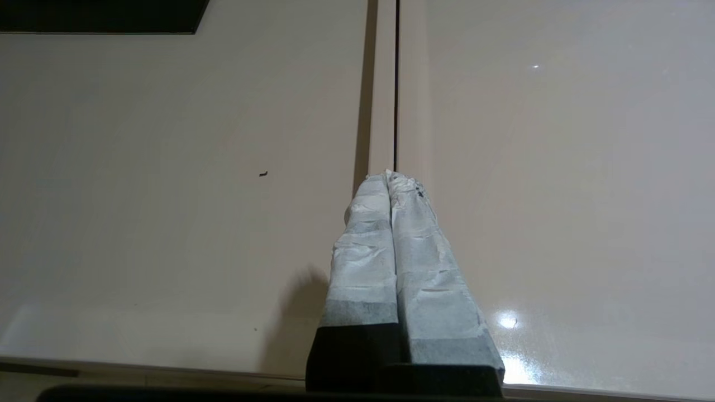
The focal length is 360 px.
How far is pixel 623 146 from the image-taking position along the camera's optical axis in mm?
266

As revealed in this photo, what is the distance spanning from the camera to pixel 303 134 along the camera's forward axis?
0.943 feet

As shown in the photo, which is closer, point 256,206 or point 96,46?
point 256,206

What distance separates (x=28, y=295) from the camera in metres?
0.237

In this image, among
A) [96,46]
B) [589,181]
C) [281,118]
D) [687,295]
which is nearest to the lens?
[687,295]

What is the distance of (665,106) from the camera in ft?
0.920

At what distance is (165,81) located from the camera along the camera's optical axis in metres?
0.320

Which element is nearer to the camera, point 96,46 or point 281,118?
point 281,118

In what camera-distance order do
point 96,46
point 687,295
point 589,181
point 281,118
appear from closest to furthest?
point 687,295
point 589,181
point 281,118
point 96,46

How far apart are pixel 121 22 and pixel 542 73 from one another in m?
0.401

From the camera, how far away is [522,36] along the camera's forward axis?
323 millimetres

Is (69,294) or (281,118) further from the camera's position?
(281,118)

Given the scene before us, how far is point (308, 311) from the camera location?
0.735 ft

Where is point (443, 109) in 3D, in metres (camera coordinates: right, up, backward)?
(0.068, 0.075, -0.290)

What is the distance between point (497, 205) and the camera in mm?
249

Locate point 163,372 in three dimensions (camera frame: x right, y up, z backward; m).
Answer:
(-0.117, -0.102, -0.213)

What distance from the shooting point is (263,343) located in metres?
0.216

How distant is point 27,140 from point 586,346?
0.437m

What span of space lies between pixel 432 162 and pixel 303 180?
0.097 metres

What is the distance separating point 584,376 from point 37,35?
0.535 meters

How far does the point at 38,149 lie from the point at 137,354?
7.91 inches

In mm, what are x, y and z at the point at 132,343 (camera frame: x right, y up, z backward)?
(-140, -87, -218)
